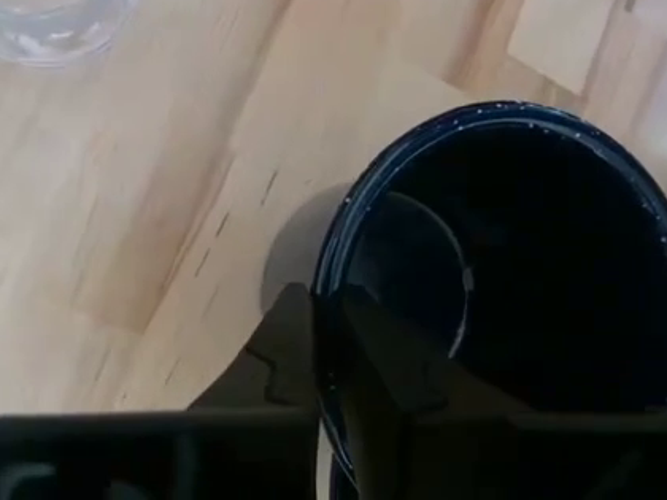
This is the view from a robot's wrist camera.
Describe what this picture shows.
A gripper's dark fingers are at the rim of a dark round container on a wooden surface, with part of a clear object in the top left corner.
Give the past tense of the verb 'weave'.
Wove
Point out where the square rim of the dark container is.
Its rim is round, not square.
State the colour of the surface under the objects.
The surface is light brown.
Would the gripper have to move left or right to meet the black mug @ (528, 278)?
Right.
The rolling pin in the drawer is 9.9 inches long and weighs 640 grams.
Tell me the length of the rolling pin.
The rolling pin is 9.9 inches long.
